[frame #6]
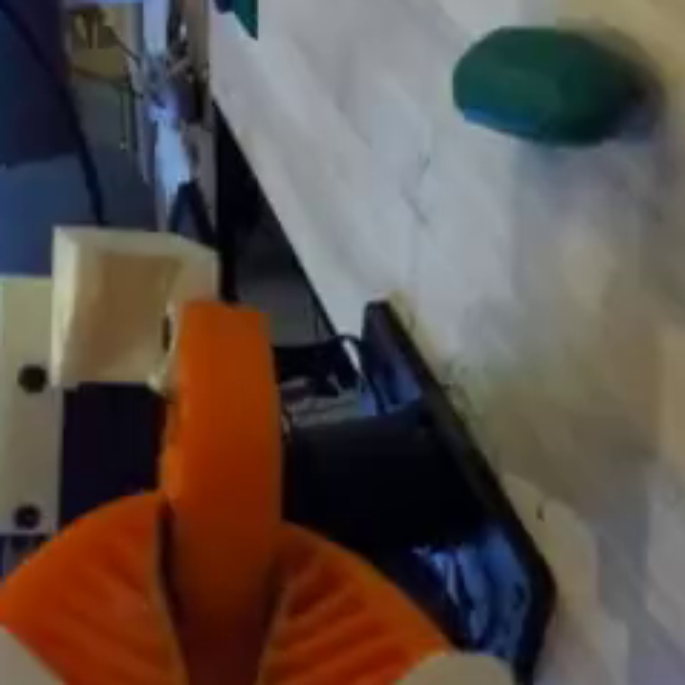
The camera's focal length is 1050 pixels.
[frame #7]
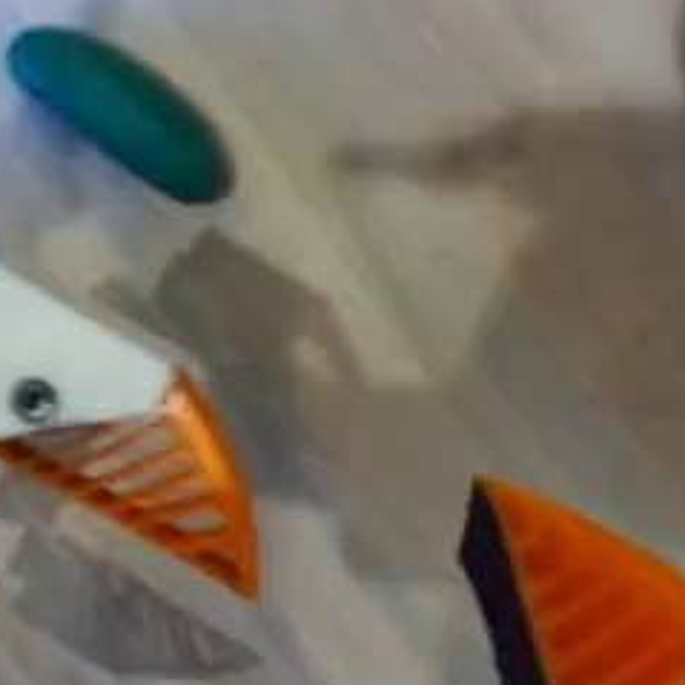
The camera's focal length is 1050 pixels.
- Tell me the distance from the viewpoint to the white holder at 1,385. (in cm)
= 23.7
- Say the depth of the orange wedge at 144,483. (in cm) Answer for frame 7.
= 25.4
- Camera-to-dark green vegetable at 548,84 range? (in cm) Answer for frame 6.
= 29.6
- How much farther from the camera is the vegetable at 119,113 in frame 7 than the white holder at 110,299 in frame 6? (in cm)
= 8.1
